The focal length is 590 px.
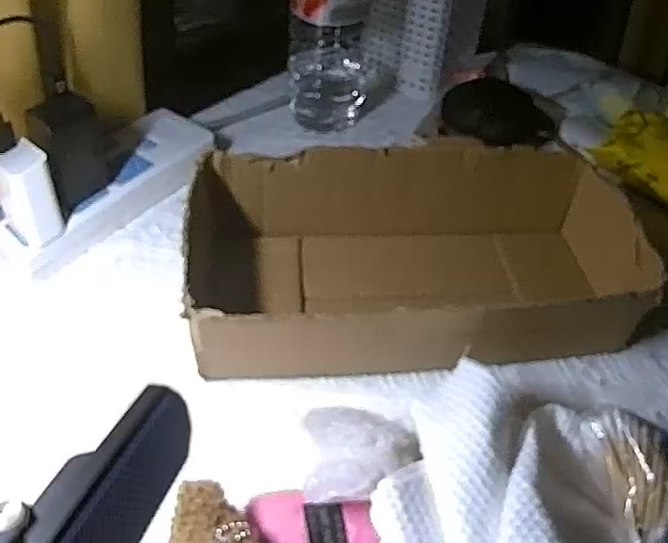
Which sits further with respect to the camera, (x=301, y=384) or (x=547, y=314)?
(x=301, y=384)

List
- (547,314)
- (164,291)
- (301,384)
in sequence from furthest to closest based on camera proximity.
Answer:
(164,291), (301,384), (547,314)

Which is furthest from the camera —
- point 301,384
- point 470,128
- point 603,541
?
point 470,128

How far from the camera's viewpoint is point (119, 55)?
39.6cm

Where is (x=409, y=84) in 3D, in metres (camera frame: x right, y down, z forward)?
(0.072, -0.184, 0.559)

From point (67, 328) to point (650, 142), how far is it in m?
0.461

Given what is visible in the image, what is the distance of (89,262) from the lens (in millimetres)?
375

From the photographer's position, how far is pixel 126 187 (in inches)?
15.69

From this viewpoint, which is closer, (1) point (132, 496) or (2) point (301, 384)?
(1) point (132, 496)

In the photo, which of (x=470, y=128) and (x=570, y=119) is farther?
(x=570, y=119)

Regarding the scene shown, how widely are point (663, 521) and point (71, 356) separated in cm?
31.8

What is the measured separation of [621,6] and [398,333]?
2.618 feet

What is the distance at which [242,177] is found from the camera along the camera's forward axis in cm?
36.5

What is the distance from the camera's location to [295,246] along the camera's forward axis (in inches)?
15.30

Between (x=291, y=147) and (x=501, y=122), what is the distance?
0.588 ft

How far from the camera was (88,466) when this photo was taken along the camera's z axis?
87 millimetres

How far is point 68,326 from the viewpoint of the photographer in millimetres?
336

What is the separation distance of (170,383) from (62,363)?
0.069 metres

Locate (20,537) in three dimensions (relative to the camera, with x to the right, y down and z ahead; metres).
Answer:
(-0.047, 0.039, 0.072)

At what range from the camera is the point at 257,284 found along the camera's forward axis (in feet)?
1.199

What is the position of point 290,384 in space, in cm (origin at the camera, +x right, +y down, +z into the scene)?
(-2.5, 6.2, 32.3)

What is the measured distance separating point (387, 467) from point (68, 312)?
22.5cm

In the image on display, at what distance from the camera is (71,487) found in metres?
0.082
